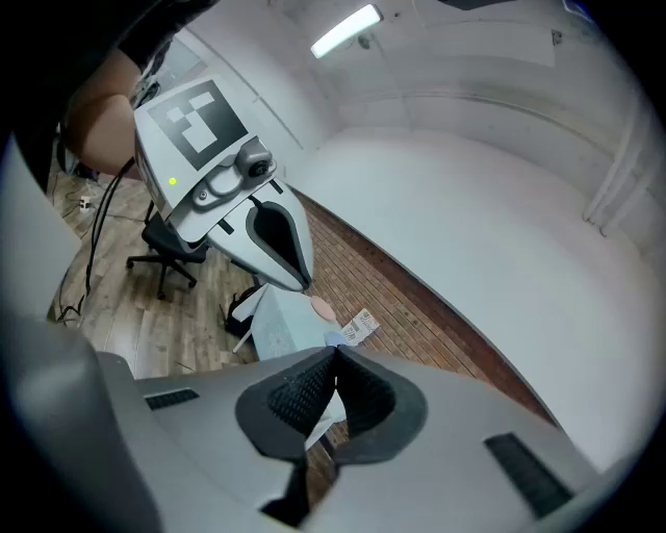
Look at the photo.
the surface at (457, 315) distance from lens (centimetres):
87.7
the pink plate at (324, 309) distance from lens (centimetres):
126.1
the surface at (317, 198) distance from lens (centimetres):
202.5
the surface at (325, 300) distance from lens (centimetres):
148.3
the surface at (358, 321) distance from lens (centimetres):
119.2
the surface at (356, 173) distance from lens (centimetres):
182.0
